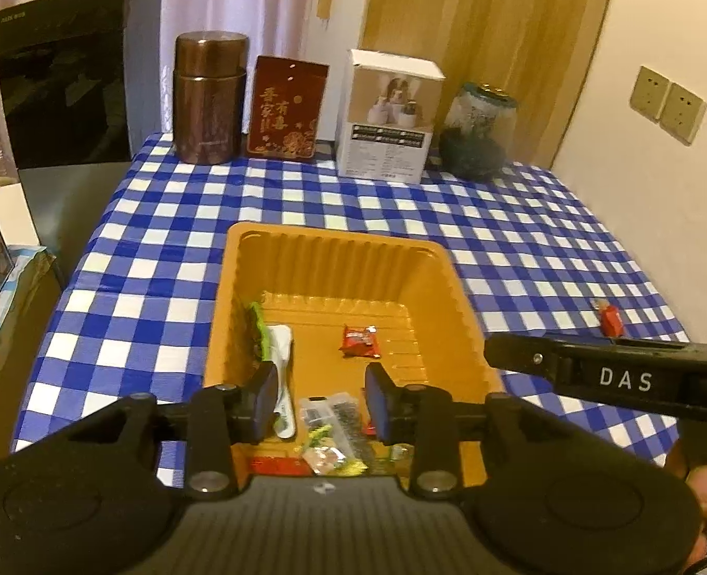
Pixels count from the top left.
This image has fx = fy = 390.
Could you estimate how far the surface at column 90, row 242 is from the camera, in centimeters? 37.6 centimeters
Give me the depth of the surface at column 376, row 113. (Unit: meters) 0.524 meters
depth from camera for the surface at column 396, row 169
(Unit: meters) 0.593 meters
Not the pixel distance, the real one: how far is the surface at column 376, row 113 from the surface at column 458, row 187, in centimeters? 20.4 centimeters
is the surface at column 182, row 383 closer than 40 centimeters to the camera Yes
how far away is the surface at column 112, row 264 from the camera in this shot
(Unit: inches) 14.2 inches
